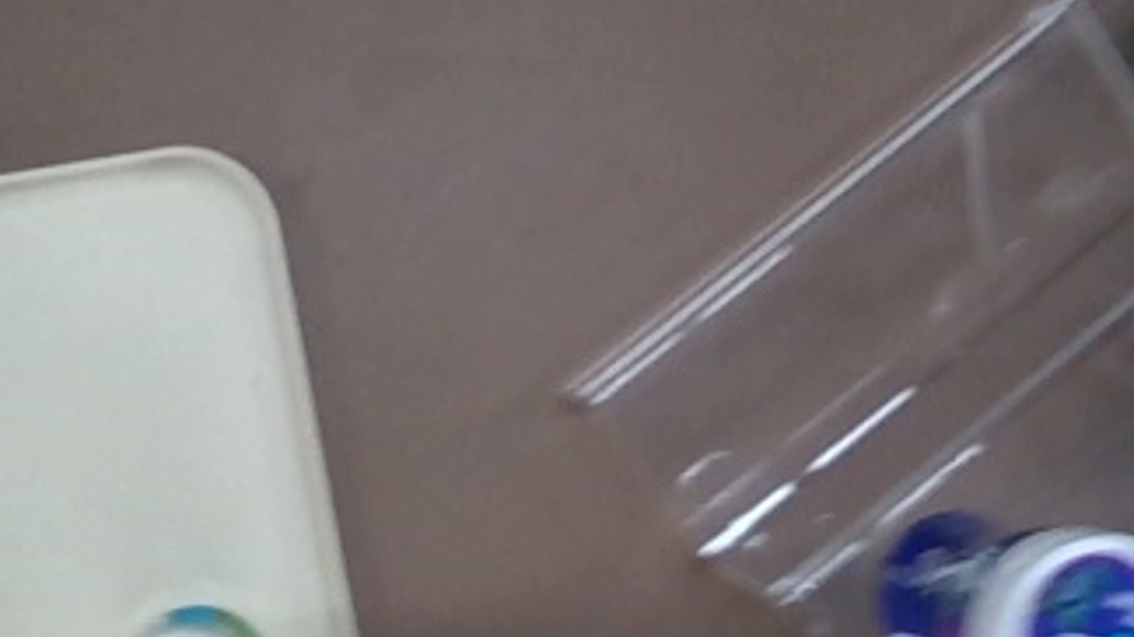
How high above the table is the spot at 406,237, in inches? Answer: approx. 0.0 in
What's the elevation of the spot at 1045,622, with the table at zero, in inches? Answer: approx. 6.6 in
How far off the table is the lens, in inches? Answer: approx. 19.5 in
